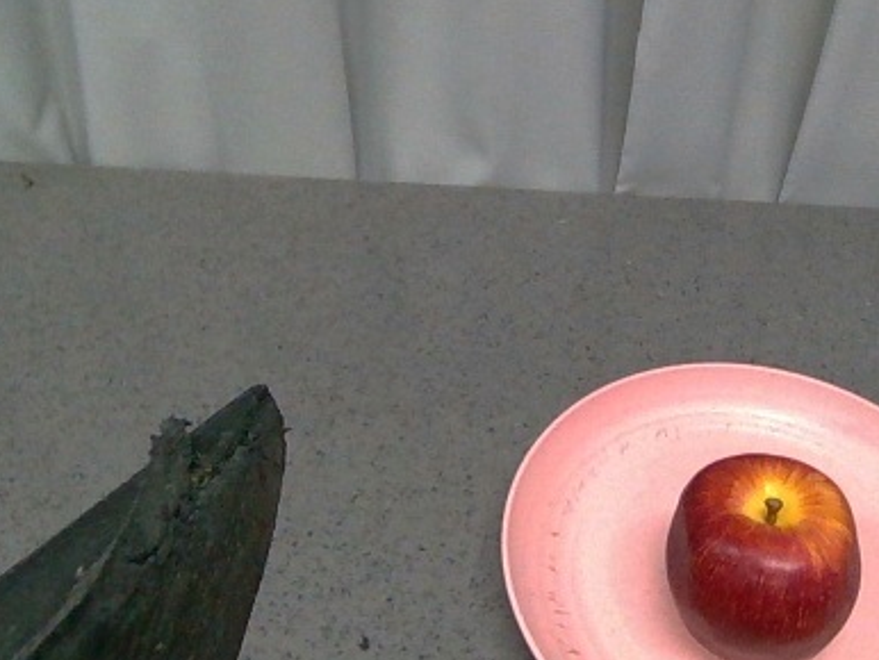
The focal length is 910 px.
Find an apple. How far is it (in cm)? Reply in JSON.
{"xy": [764, 561], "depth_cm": 33.6}
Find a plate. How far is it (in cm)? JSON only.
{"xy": [593, 599], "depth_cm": 39.6}
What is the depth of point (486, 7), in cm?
63.1
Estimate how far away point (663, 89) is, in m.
0.655
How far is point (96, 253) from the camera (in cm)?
61.0
